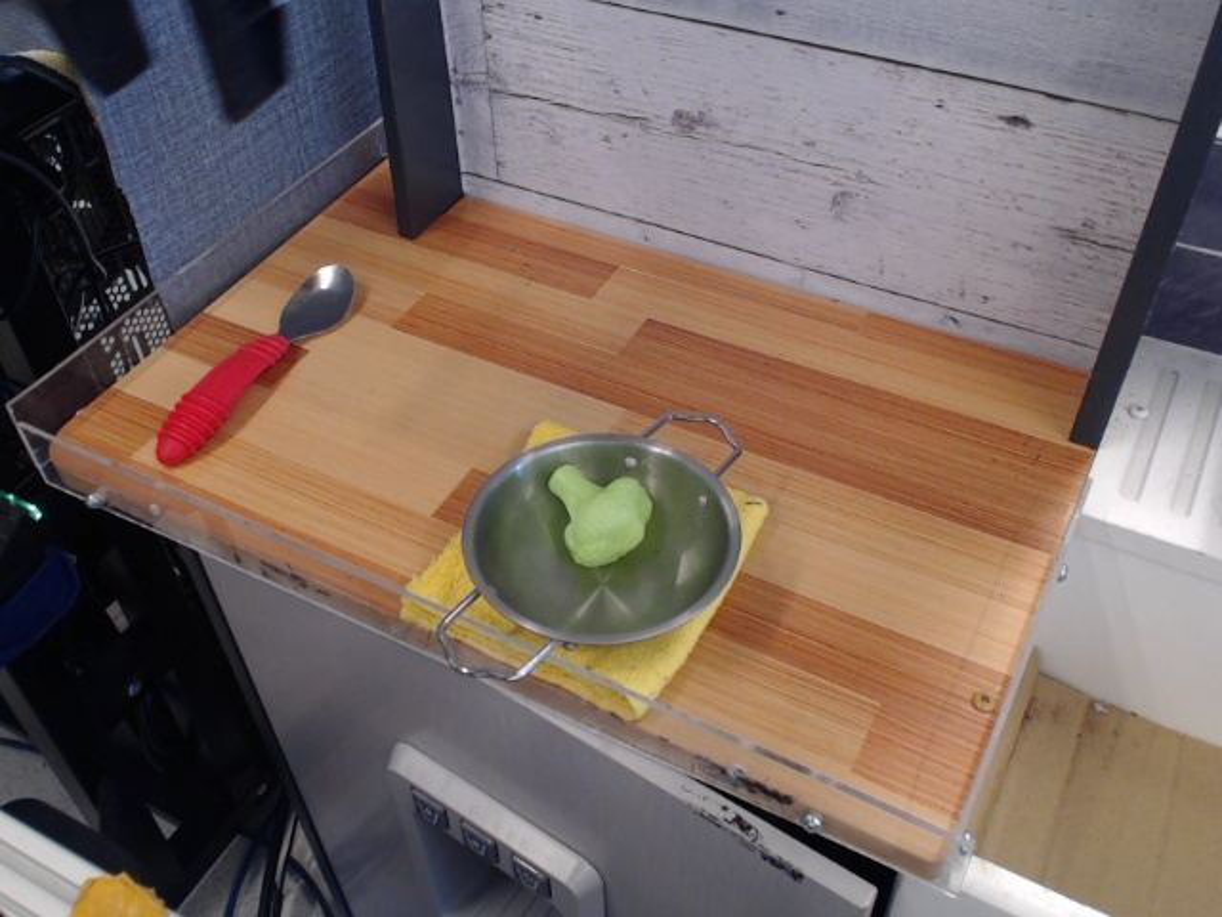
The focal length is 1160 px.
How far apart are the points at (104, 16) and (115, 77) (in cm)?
1.9
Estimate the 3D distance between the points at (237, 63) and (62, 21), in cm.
6.6
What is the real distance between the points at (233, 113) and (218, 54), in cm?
2.1
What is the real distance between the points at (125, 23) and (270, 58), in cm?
5.8
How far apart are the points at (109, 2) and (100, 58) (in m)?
0.018
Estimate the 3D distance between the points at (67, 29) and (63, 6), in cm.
0.7
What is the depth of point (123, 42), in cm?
38.4
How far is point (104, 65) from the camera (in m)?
0.380
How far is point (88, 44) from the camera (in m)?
0.372
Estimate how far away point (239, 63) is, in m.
0.346
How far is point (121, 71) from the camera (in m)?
0.387
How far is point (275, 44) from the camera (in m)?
0.364
